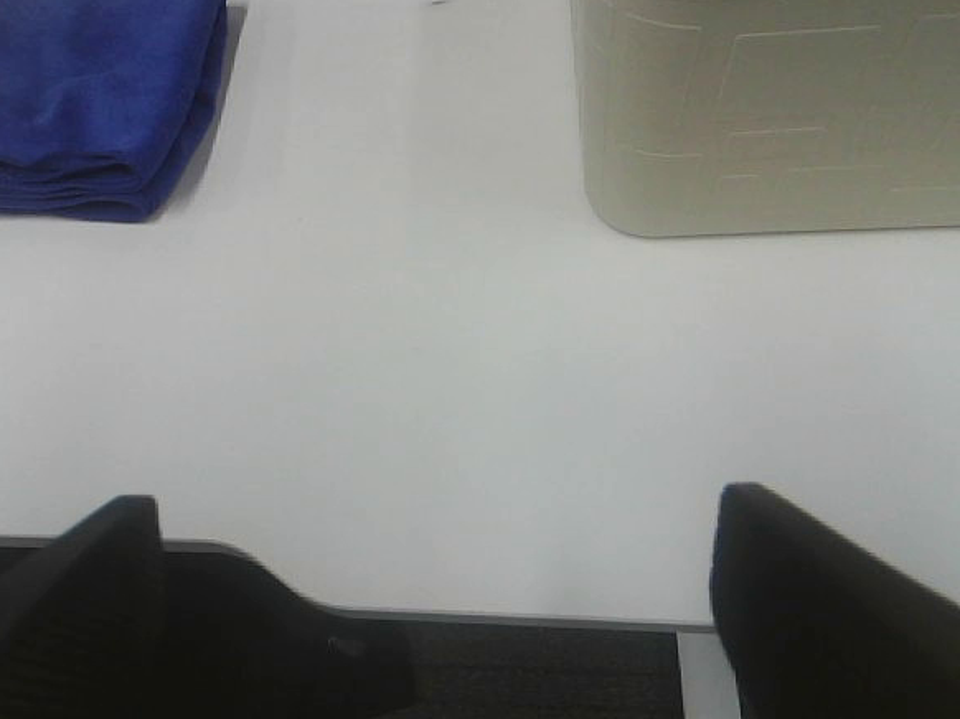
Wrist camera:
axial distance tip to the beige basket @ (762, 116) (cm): 21
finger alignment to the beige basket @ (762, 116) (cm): 12 right; 4 up
